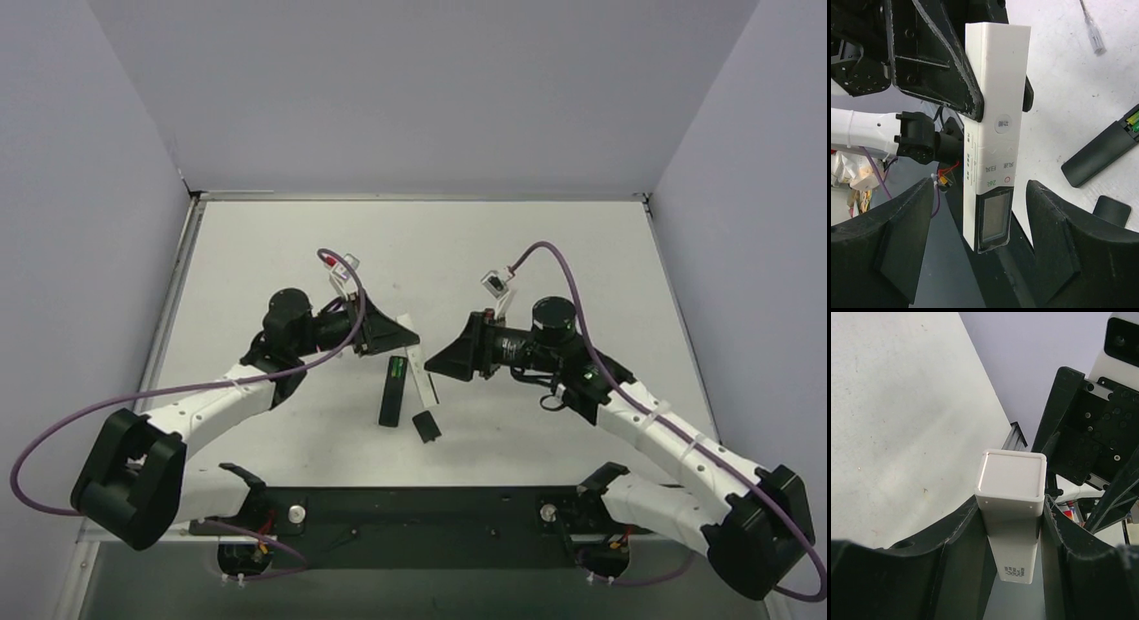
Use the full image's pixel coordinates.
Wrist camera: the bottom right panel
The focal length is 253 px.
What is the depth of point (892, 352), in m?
0.39
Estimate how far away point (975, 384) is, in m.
0.61
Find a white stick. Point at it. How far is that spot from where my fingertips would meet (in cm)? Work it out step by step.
Where the fingertips would meet: at (1013, 497), depth ≈ 14.9 cm
White stick: at (1010, 505), depth ≈ 10.7 cm
Forward = object depth − fingertip depth = 10.7 − 14.9 = -4.2 cm
Right of the fingertips ≈ 0.1 cm
Down from the fingertips ≈ -0.2 cm
Straight-line distance = √(forward² + right² + down²) = √((-4.2)² + 0.1² + (-0.2)²) = 4.2 cm
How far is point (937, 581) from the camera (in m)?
0.07
